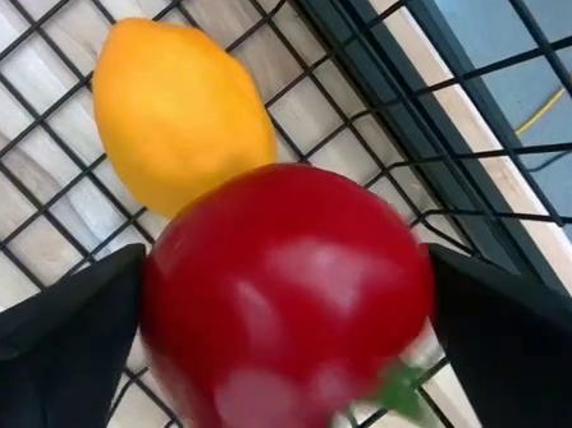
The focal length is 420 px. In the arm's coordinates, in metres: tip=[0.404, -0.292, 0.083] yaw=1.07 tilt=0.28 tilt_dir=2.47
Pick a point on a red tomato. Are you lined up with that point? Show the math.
Red tomato: at (289, 282)
Where the gripper would land: (291, 265)
Offset right in the image ≈ -0.005 m
Offset up in the image ≈ 0.005 m, ignoring height (the point only appears below the landing spot because of the viewpoint)
Image right, in the arm's axes = (cos(yaw), sin(yaw)) = (cos(1.07), sin(1.07)) = (0.480, 0.877)
Image up, in the arm's axes = (-sin(yaw), cos(yaw)) = (-0.877, 0.480)
Move = offset right × image right + offset up × image up = -0.005 × (0.480, 0.877) + 0.005 × (-0.877, 0.480) = (-0.007, -0.002) m
Target = tip + move = (0.404, -0.292) + (-0.007, -0.002) = (0.397, -0.294) m
Distance to move = √((-0.007)² + (-0.002)²) = 0.007 m
Lined up (within 0.02 m)? 0.007 < 0.02, so yes
